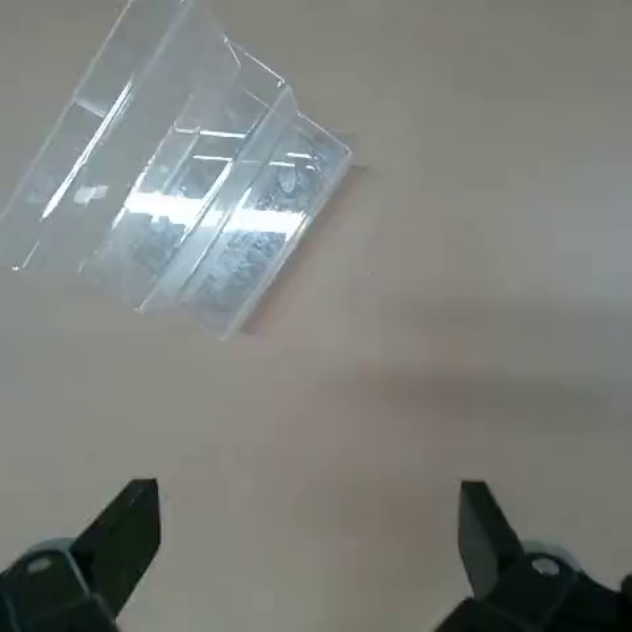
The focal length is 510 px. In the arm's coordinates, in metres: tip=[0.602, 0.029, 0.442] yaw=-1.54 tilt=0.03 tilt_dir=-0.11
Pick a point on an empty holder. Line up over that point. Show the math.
Empty holder: pixel (173, 223)
Where the gripper would land: (337, 328)
Offset right in the image ~ -0.147 m
Offset up in the image ~ 0.111 m
Image right, in the arm's axes = (cos(yaw), sin(yaw)) = (cos(-1.54), sin(-1.54)) = (0.031, -1.000)
Image up, in the arm's axes = (-sin(yaw), cos(yaw)) = (1.000, 0.031)
Move = offset right * image right + offset up * image up = -0.147 * (0.031, -1.000) + 0.111 * (1.000, 0.031) = (0.106, 0.150) m
New position = tip + move = (0.602, 0.029) + (0.106, 0.150) = (0.708, 0.179) m
Distance to move = sqrt(0.106**2 + 0.150**2) = 0.184 m
Lined up before moving (within 0.02 m)? 0.184 >= 0.02, so no
